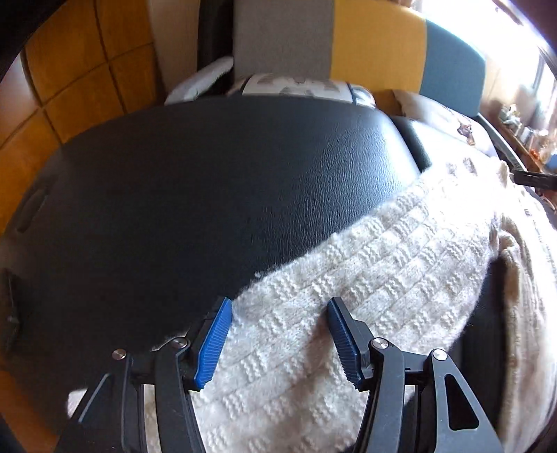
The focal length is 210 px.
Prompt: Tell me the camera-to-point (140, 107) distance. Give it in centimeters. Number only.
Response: 77

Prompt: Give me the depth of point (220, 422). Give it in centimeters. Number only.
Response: 9

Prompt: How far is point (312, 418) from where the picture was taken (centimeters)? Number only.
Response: 9

